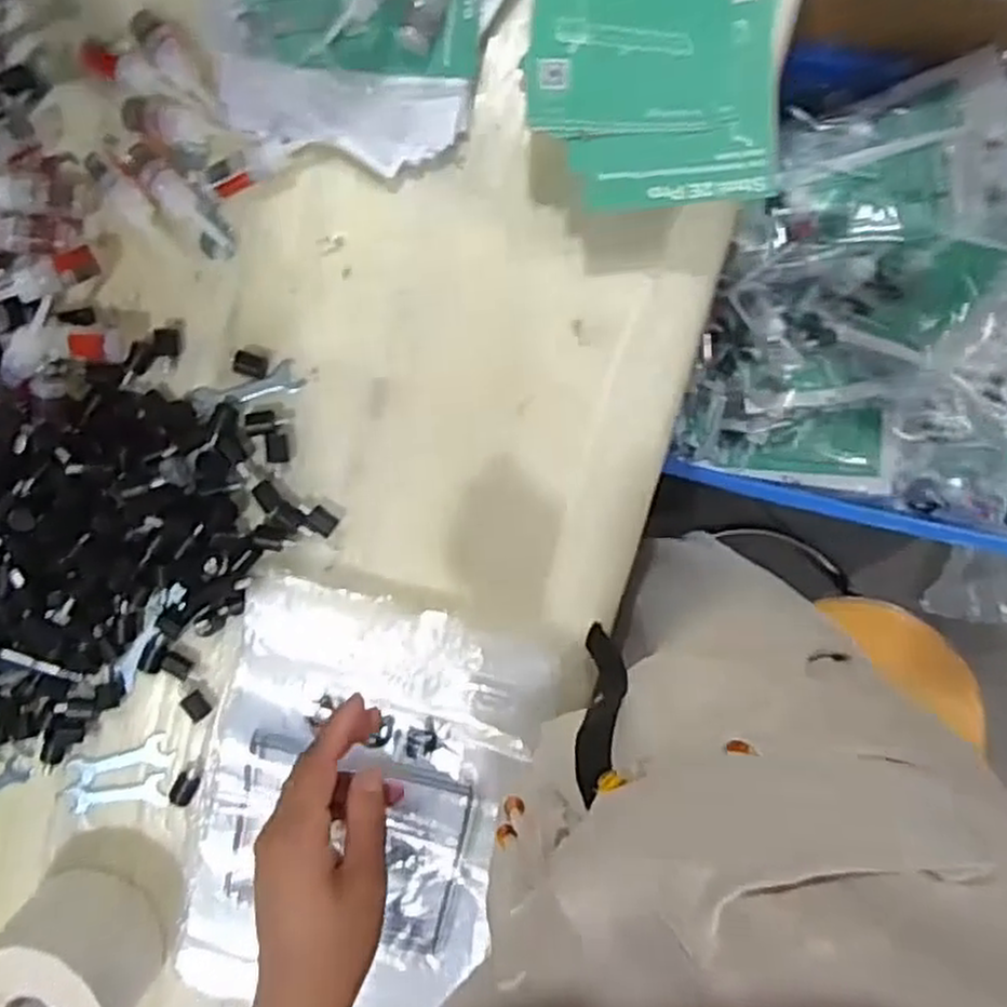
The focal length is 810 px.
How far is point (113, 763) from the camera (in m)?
0.69
